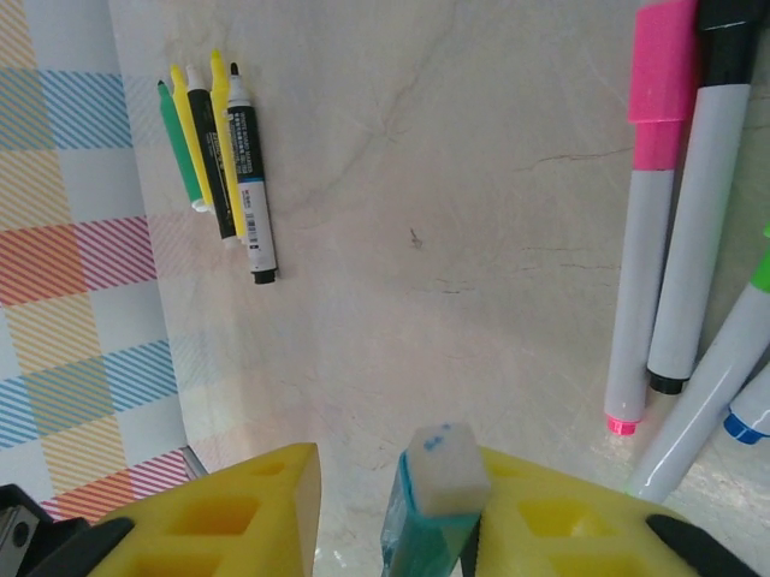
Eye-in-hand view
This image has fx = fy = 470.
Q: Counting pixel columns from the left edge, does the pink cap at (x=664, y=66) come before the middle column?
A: No
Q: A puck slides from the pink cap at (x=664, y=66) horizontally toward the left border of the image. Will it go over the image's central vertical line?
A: Yes
